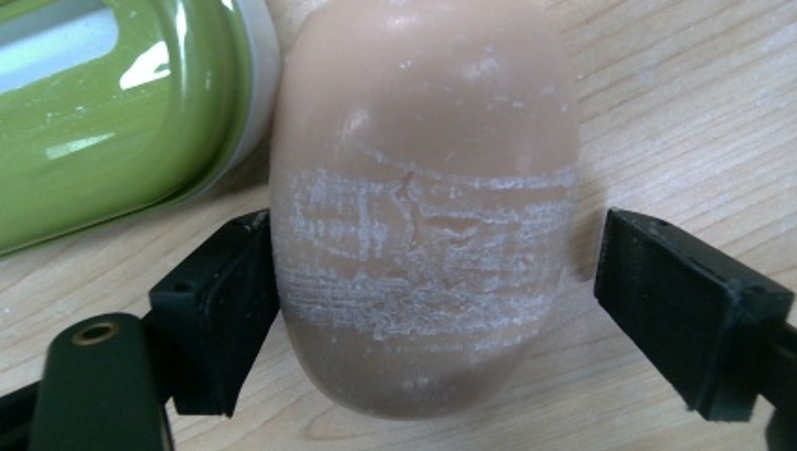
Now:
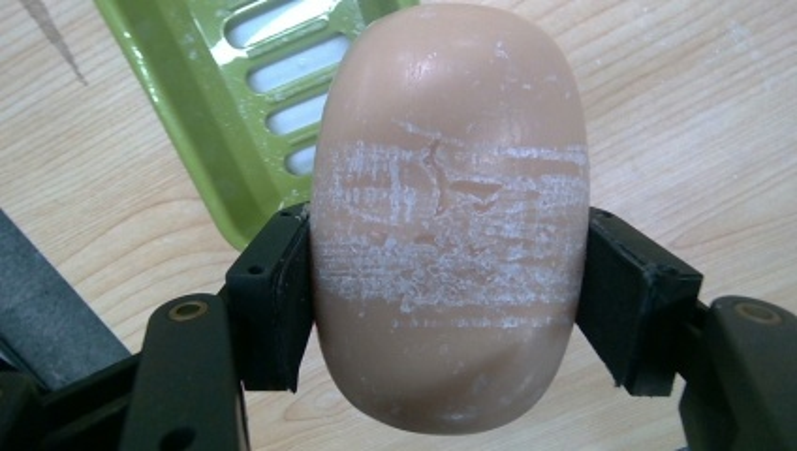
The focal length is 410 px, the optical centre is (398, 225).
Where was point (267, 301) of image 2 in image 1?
on the gripper
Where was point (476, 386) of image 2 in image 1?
moved
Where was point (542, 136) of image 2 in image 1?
moved
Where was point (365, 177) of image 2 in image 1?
moved
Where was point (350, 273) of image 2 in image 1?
moved
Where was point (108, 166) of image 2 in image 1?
out of view
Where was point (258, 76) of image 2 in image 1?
out of view
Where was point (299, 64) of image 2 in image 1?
out of view
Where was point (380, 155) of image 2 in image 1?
moved
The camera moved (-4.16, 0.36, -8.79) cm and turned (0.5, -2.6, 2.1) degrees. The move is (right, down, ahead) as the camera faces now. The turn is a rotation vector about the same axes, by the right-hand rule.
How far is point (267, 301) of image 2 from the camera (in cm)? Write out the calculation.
Same point in image 1: it moves with the camera, so can't triangulate
Depth by eye ≈ 6.5 cm
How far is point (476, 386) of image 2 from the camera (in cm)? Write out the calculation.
Same point in image 1: it moved, so can't triangulate
Depth by eye ≈ 7.5 cm
